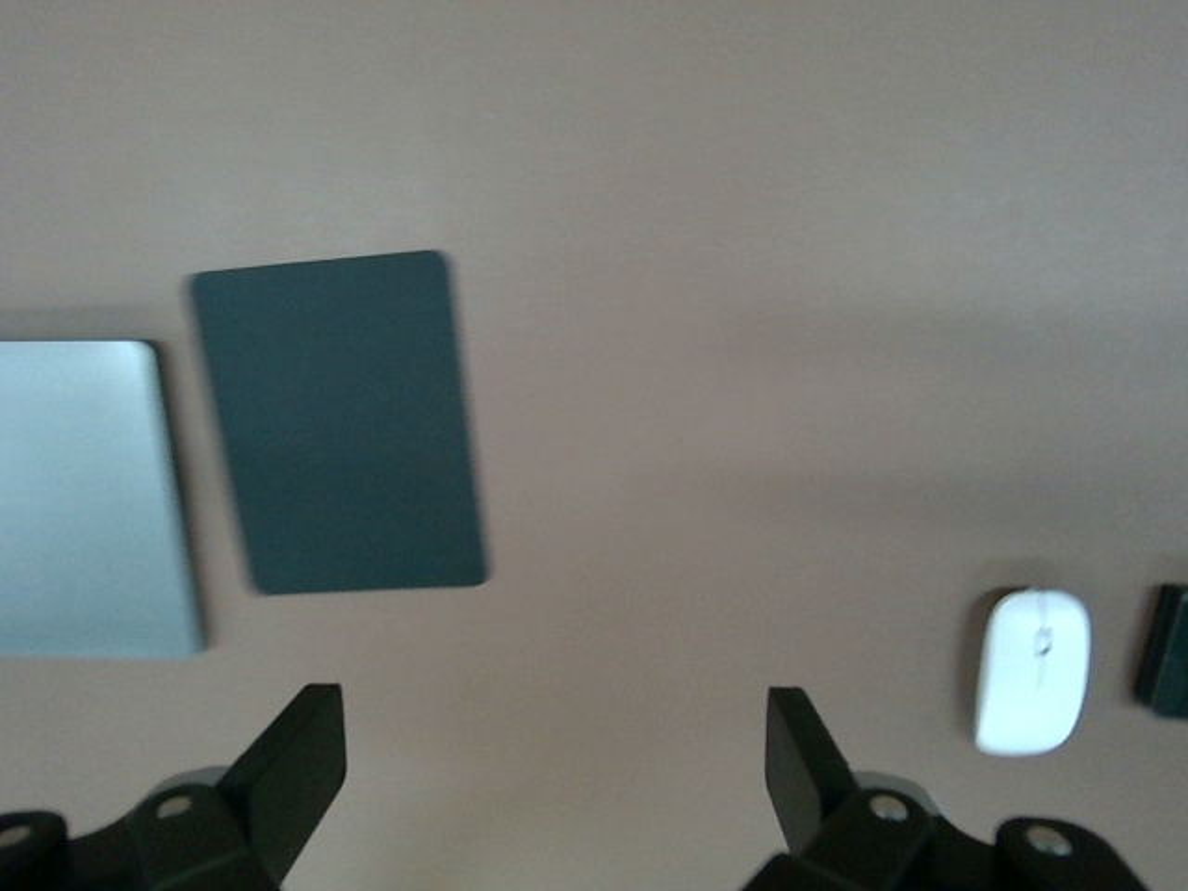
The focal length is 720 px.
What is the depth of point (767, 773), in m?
0.148
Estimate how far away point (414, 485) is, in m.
0.445
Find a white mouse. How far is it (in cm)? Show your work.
Location: (1033, 678)
Endpoints: (980, 668), (1087, 678)
Apparent size = √((1087 - 980)² + (678 - 668)²) = 107 px
True size ≈ 6.2 cm
Depth = focal length × true size / apparent size = 720 × 6.2 / 107 = 41.7 cm
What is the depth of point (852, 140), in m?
0.386
